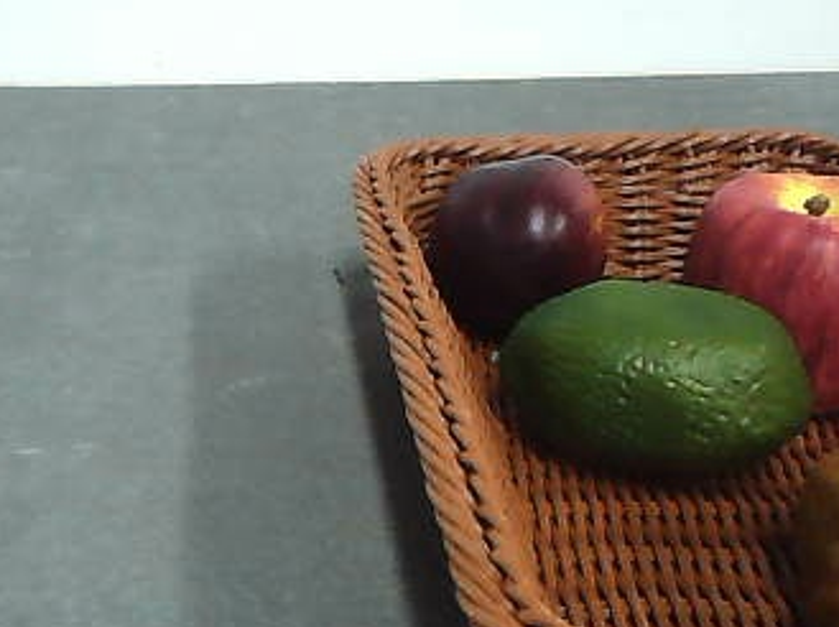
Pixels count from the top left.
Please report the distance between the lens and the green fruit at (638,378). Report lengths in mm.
Depth: 311 millimetres.

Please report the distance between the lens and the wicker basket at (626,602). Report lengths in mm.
Depth: 295 millimetres.

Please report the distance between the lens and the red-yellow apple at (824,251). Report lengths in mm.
Depth: 333 millimetres.

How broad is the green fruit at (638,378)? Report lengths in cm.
It's about 5.4 centimetres across.

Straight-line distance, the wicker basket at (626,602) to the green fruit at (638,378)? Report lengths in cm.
Best guess: 6.0 centimetres.

